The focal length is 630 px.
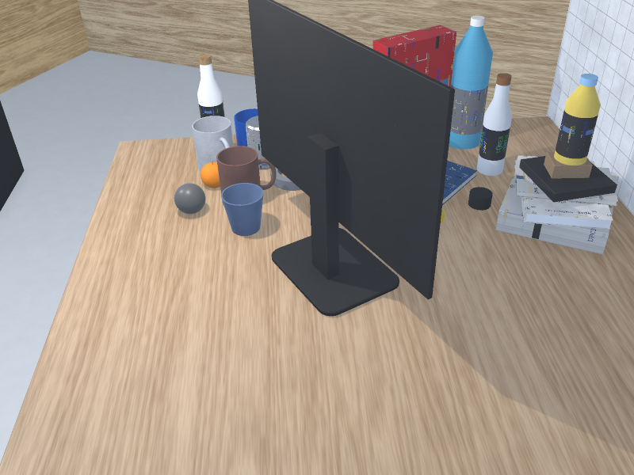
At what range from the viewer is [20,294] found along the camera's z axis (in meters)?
2.536

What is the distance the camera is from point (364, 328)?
1.078 metres

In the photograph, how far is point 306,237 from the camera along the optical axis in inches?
50.19

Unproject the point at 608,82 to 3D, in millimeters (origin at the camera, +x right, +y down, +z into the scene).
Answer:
(640, -341, 1392)

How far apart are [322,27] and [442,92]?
0.273m

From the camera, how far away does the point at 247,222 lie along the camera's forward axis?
1.278 m

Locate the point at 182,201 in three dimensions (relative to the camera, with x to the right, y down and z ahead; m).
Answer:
(-0.282, -0.076, 1.330)

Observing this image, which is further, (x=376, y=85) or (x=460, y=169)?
(x=460, y=169)

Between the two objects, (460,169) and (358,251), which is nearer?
(358,251)

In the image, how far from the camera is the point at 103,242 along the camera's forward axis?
4.252 ft

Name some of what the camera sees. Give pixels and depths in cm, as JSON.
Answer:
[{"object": "cap", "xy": [480, 198], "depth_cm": 134.1}, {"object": "box", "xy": [567, 185], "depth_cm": 123.6}, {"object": "bottle", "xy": [578, 123], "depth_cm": 118.6}]

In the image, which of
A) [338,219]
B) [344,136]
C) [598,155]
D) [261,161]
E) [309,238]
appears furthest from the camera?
[598,155]

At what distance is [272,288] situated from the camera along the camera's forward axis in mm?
1167

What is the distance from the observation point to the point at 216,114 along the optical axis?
156.0 centimetres

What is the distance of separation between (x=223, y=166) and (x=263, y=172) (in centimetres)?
20.1

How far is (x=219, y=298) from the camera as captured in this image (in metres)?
1.148

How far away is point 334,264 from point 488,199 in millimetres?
401

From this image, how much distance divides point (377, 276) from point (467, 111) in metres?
0.566
